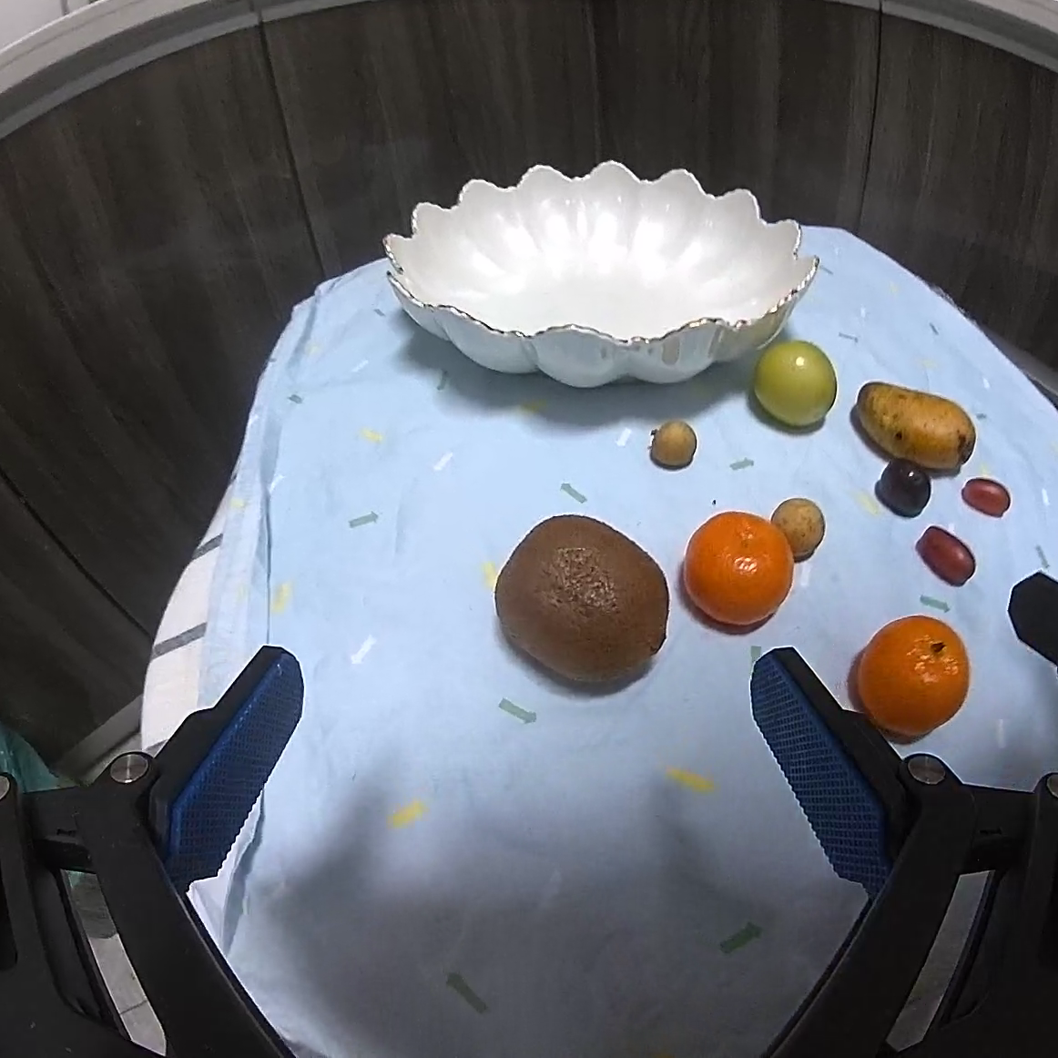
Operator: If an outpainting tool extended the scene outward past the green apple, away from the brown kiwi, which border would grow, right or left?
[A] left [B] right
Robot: [B]
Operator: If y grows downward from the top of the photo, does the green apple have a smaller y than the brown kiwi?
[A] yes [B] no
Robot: [A]
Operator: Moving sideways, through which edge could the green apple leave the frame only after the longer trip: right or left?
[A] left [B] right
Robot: [A]
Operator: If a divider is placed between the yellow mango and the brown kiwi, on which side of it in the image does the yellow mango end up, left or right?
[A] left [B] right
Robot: [B]
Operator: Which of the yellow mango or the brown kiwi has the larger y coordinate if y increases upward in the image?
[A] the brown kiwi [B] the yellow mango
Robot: [B]
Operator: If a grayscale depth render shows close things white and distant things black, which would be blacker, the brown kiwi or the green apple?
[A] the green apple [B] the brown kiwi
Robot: [A]
